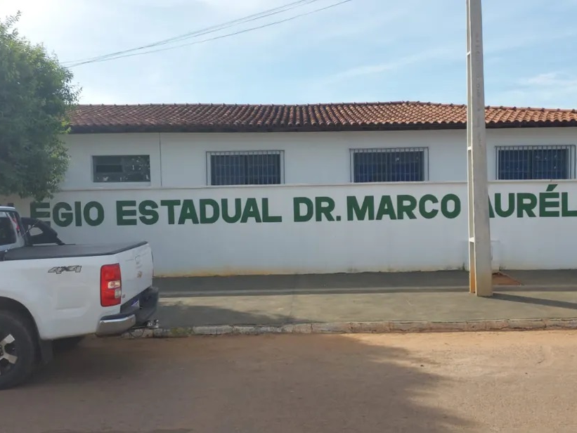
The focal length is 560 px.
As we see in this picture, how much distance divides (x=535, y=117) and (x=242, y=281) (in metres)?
9.02

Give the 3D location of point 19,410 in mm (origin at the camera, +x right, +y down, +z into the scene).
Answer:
(-2399, 1732, 5000)

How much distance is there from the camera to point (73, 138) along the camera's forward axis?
14655 millimetres

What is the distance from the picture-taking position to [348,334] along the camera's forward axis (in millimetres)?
7746

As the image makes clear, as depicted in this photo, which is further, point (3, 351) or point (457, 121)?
point (457, 121)

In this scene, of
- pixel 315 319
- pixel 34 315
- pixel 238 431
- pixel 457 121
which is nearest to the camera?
pixel 238 431

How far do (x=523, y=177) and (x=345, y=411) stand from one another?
38.6 feet

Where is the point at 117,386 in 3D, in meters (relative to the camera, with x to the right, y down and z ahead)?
(-1.73, 1.72, 5.68)

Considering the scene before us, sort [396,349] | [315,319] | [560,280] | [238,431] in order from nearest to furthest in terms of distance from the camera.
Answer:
[238,431] → [396,349] → [315,319] → [560,280]

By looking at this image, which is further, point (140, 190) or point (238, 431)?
point (140, 190)

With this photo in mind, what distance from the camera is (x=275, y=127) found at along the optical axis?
14.2m

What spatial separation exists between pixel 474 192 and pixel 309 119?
21.7 feet

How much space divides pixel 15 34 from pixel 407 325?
7997 millimetres

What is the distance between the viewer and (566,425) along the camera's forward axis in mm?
4347

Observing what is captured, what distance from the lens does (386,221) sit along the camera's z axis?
12.0 m

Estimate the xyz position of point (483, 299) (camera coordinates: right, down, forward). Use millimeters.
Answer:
(3243, 1370, 9235)

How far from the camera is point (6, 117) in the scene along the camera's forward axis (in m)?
8.86

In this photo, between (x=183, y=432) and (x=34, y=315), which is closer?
(x=183, y=432)

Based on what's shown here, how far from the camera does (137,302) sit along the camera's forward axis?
6247mm

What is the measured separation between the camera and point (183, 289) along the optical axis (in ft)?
35.3

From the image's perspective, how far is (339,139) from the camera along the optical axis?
47.9 feet

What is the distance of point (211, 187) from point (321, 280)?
311 centimetres

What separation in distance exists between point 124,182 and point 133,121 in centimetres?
162
